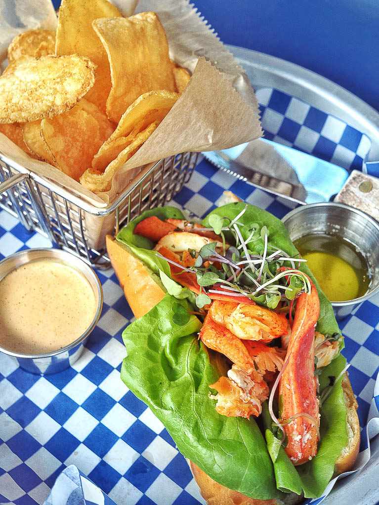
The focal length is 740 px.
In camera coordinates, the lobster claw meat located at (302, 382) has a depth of 403 mm.
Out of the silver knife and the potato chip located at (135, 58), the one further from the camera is the silver knife.
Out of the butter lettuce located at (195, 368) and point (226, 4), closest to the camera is the butter lettuce located at (195, 368).
